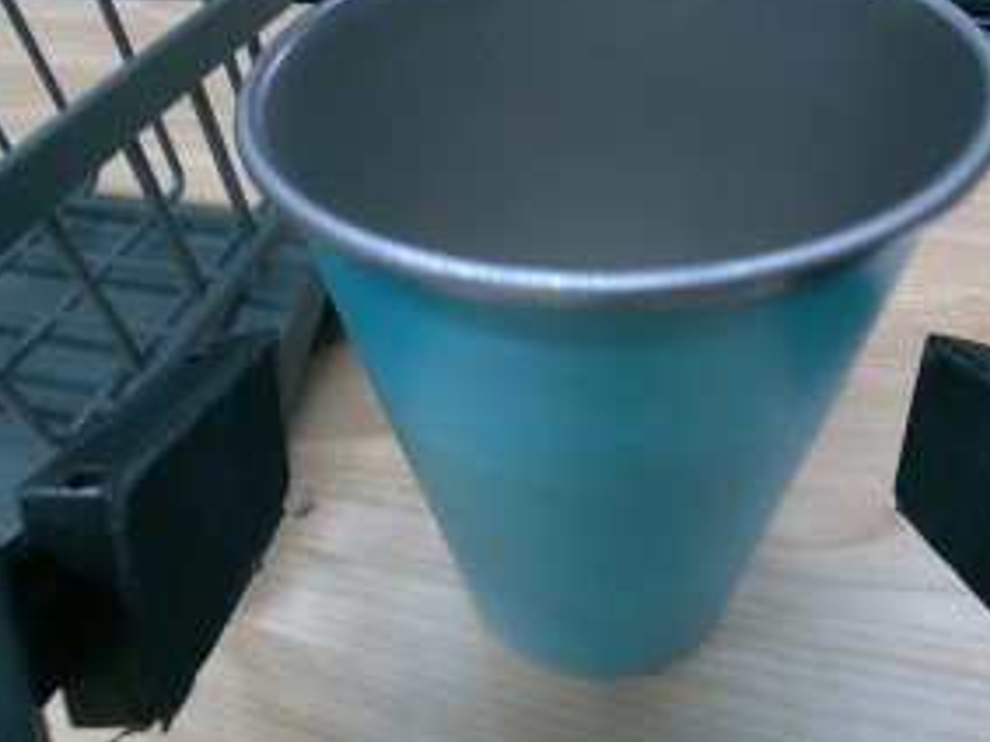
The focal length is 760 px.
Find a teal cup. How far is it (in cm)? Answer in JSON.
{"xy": [613, 138], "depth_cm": 13.4}
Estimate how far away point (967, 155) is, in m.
0.07
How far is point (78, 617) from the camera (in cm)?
6.3
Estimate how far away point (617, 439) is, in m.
0.08
